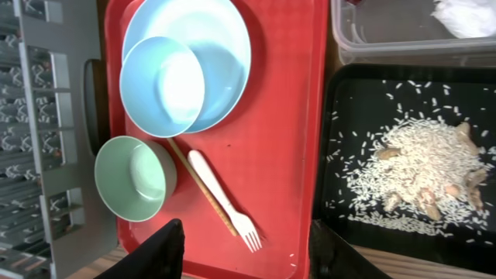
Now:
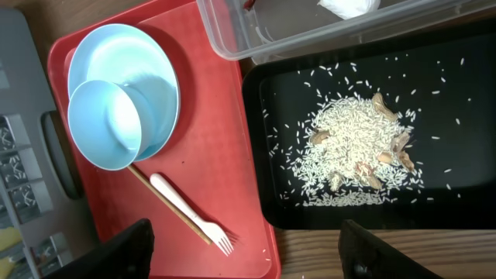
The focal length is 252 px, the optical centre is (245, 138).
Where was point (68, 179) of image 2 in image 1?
[96, 135]
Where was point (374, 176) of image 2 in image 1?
[435, 206]
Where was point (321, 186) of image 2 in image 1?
[373, 203]
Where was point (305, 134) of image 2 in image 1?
[372, 147]
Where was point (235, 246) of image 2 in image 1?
[262, 244]
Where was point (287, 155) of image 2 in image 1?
[345, 163]
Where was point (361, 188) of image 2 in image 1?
[416, 215]
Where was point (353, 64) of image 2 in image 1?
[446, 87]
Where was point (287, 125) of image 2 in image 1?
[354, 133]
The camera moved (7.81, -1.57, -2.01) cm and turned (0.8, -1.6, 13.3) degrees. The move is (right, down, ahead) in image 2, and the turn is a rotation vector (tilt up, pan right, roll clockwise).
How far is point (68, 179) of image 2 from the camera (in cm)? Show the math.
Same point in image 1: (96, 135)
Lens distortion: small
Without the rotation = (96, 135) rotated by (-0.8, 1.6, -13.3) degrees = (109, 172)
Disparity in x = 109 - 68 = 41 px
Pixels from centre = 109 - 245 = -136 px
Depth = (focal length · move right - pixels from centre · move ahead) / disparity = (252 · 7.81 - (-136) · (-2.01)) / 41 = (1968.12 - 273.36) / 41 = 1694.76 / 41 = 41.3 cm
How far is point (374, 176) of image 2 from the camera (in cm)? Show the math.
Same point in image 1: (435, 206)
Lens distortion: small
Without the rotation = (435, 206) rotated by (-0.8, 1.6, -13.3) degrees = (458, 164)
Disparity in x = 458 - 374 = 84 px
Pixels from centre = 458 - 245 = 213 px
Depth = (focal length · move right - pixels from centre · move ahead) / disparity = (252 · 7.81 - 213 · (-2.01)) / 84 = (1968.12 - (-428.13)) / 84 = 2396.25 / 84 = 28.5 cm
